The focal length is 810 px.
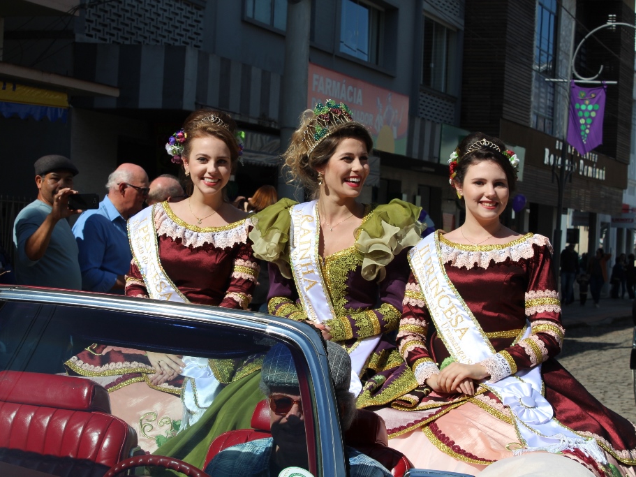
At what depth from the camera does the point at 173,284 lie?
3580 mm

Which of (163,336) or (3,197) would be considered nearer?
(163,336)

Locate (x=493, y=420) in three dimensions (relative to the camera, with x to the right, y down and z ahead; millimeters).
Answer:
(659, 685, 3059)

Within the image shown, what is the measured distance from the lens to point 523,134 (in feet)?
72.2

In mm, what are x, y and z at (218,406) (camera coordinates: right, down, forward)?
(-232, 393, 1894)

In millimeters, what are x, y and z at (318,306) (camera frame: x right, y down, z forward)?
(0, 294, 3489)

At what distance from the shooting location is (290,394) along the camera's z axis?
1.87 metres

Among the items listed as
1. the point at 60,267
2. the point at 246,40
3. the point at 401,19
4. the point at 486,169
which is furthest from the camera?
the point at 401,19

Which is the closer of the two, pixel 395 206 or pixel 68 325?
pixel 68 325

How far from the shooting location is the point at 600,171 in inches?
1118

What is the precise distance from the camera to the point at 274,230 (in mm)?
3535

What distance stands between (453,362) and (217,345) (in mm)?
1587

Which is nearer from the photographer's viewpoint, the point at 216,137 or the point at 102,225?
the point at 216,137

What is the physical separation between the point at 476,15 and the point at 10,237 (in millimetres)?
15052

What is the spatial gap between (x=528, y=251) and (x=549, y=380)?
525mm

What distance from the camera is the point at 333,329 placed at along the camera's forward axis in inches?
132

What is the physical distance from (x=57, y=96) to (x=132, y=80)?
1.70 metres

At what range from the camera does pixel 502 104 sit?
20607 millimetres

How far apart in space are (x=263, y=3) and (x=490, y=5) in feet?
31.9

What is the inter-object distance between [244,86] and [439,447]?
8.89 m

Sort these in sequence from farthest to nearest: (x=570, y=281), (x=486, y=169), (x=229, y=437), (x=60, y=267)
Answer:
(x=570, y=281) → (x=60, y=267) → (x=486, y=169) → (x=229, y=437)

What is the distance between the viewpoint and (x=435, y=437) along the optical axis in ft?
10.1

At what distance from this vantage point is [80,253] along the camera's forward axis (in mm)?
5628
